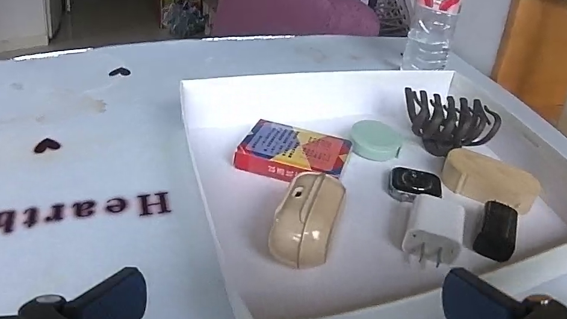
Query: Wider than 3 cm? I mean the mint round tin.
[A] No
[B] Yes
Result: [B] Yes
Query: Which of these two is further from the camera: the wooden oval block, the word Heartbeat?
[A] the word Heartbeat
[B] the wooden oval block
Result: [B] the wooden oval block
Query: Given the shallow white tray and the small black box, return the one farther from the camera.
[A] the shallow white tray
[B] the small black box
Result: [B] the small black box
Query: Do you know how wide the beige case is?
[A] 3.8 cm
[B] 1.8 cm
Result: [A] 3.8 cm
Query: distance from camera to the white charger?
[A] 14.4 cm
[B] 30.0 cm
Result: [B] 30.0 cm
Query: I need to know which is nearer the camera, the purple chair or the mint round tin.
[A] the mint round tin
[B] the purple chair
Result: [A] the mint round tin
